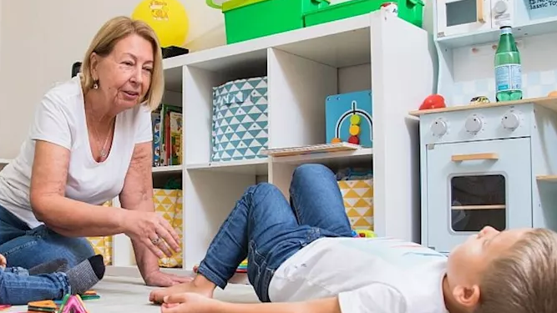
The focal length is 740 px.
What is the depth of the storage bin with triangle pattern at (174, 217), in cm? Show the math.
Edge pixels: (167, 189), (170, 268)
Physical size: about 32.8 cm
Size in pixels = sqrt((170 - 167)^2 + (268 - 189)^2) = 79 px
Distance from the camera = focal length * physical size / size in pixels = 740 * 32.8 / 79 = 307.2 cm
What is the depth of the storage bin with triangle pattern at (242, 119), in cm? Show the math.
Edge pixels: (239, 79), (239, 160)
Physical size: about 30.8 cm
Size in pixels = 160 - 79 = 81 px
Distance from the camera = focal length * physical size / size in pixels = 740 * 30.8 / 81 = 281.4 cm
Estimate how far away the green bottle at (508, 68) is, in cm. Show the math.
Edge pixels: (505, 25), (510, 100)
Physical size: about 23.3 cm
Size in pixels = sqrt((510 - 505)^2 + (100 - 25)^2) = 75 px
Distance from the camera = focal length * physical size / size in pixels = 740 * 23.3 / 75 = 229.9 cm
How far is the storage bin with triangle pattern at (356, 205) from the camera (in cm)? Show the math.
Edge pixels: (357, 178), (359, 231)
Physical size: about 17.4 cm
Size in pixels = sqrt((359 - 357)^2 + (231 - 178)^2) = 53 px
Distance from the camera = focal length * physical size / size in pixels = 740 * 17.4 / 53 = 242.9 cm
